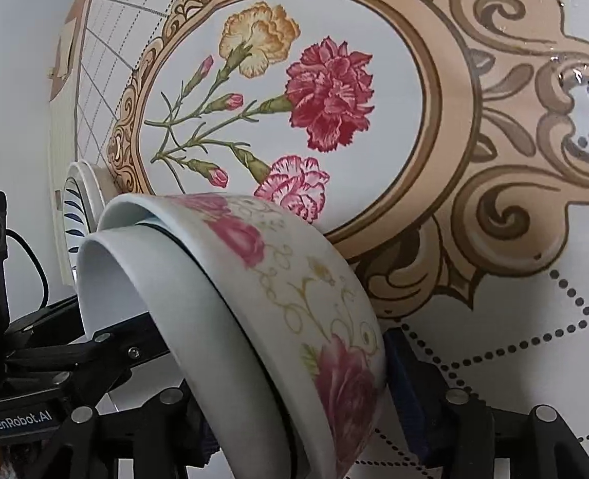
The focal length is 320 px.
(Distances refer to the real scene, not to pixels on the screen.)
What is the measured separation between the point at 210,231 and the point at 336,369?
4.7 centimetres

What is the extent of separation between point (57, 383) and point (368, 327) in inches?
4.01

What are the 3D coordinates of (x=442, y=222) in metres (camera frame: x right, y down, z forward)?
(0.051, -0.006, 0.102)

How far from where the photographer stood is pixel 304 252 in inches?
3.48

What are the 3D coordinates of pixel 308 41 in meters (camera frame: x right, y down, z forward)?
(0.005, -0.087, 0.119)

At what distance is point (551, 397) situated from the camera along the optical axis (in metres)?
0.08

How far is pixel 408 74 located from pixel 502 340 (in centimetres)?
10.2

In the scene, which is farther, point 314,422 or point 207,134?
point 207,134

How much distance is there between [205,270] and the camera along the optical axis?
0.229 ft

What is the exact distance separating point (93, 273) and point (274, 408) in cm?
10.0

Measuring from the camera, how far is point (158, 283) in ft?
0.23

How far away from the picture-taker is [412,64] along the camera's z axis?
0.312 feet

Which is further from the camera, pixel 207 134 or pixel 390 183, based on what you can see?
pixel 207 134

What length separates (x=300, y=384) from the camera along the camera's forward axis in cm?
6.5

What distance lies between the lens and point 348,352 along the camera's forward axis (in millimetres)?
81

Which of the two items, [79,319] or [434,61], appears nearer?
[434,61]

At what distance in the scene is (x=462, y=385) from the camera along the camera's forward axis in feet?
0.34

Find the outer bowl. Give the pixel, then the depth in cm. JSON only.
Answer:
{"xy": [315, 316], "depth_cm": 7.7}
